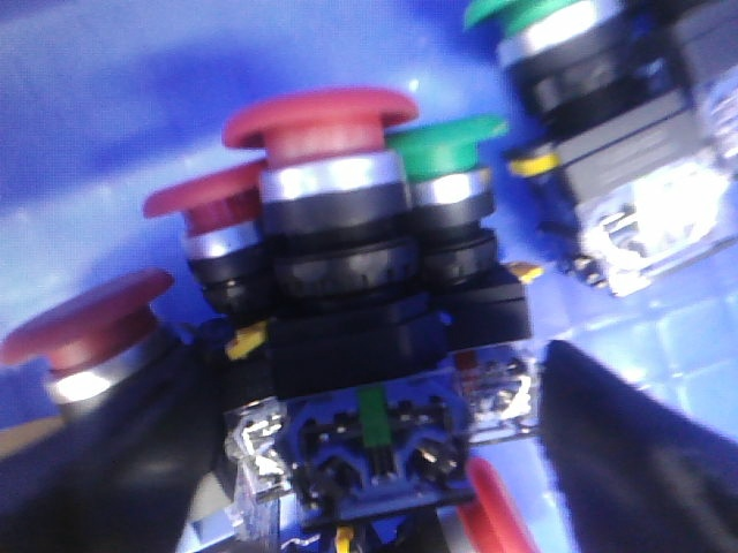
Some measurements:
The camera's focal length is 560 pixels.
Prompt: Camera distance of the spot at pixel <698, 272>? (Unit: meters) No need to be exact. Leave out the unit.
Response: 0.17

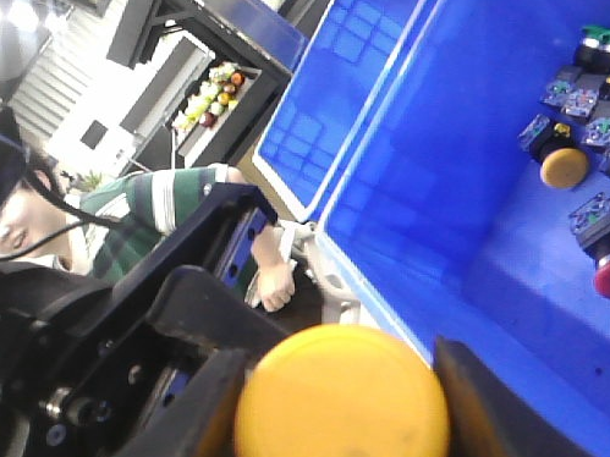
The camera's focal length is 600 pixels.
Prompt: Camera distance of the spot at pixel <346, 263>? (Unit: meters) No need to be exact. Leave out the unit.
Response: 0.47

